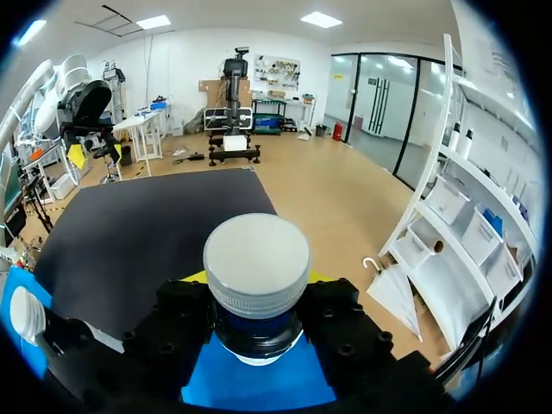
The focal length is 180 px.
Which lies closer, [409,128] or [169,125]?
[409,128]

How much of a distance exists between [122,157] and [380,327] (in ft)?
11.115

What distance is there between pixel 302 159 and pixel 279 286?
9.128 feet

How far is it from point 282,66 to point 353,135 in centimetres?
231.8

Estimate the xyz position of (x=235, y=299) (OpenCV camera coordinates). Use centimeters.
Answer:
(-1.1, 3.6, 6.0)

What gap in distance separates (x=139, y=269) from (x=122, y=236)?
110 millimetres

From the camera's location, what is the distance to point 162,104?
2325 millimetres

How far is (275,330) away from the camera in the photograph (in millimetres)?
76

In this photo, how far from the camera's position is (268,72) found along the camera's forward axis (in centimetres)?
344.2

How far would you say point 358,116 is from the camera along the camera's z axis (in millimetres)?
3329

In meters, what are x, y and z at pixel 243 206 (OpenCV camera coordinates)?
(-0.053, 0.011, 0.436)

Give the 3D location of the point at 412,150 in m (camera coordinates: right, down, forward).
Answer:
(2.497, -0.877, 2.270)

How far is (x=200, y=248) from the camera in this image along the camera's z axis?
12.55 inches

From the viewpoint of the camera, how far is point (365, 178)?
7.961ft

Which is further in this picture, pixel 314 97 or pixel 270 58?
pixel 314 97

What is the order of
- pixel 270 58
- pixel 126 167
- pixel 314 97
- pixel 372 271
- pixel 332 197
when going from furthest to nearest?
pixel 314 97 > pixel 270 58 > pixel 126 167 > pixel 332 197 > pixel 372 271

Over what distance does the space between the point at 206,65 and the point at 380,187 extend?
402.4cm

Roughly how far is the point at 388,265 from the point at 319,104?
435.8cm

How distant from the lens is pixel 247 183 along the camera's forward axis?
0.525m

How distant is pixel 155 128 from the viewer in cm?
221.2

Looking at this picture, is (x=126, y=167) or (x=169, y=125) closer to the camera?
(x=126, y=167)

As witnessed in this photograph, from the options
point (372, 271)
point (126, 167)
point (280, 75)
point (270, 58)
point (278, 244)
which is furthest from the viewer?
point (280, 75)

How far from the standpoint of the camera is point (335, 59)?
333.9 centimetres
